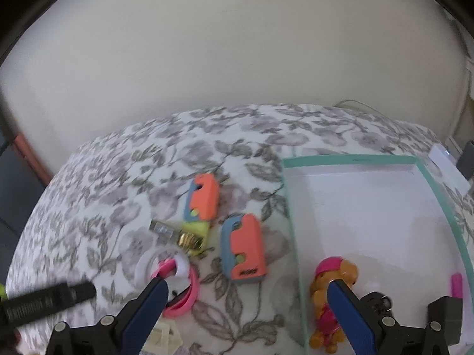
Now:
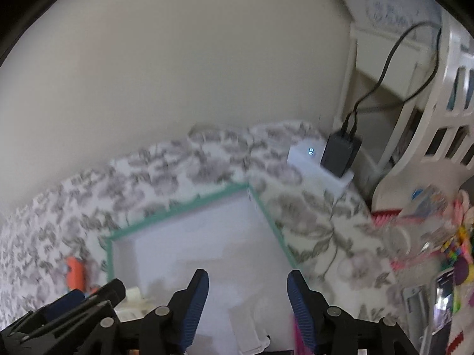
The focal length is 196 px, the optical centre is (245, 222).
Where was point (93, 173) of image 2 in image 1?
[225, 111]
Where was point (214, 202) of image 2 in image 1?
[390, 165]
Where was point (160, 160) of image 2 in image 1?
[317, 117]
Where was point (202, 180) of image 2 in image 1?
[368, 145]
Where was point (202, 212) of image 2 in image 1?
[379, 170]
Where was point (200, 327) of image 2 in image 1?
[389, 277]
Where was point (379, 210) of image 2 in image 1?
out of view
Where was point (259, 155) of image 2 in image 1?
[407, 143]
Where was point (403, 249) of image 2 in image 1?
out of view
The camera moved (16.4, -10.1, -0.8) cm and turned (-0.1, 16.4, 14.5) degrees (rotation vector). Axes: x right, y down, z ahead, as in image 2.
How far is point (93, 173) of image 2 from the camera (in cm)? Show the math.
Match in image 1: (225, 111)
Lens distortion: too large to triangulate
Estimated depth ≈ 36.5 cm
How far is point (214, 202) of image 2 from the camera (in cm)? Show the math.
Match in image 1: (390, 165)
Lens distortion: too large to triangulate
Estimated depth ≈ 28.3 cm
